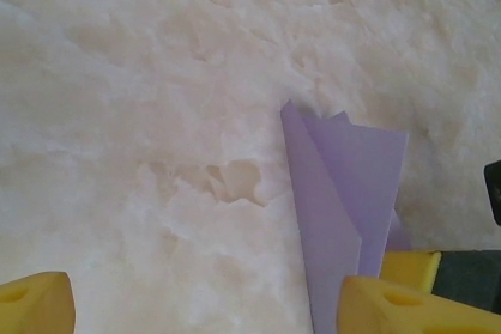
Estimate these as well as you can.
**how far is the paper seen at <344, 163> off the gripper centerline, left or right (cm)?**
8.2 to the right

**Compute the distance along the gripper's forward axis from the finger tips to the paper seen at <344, 163>. Measure in cm.**
17.0

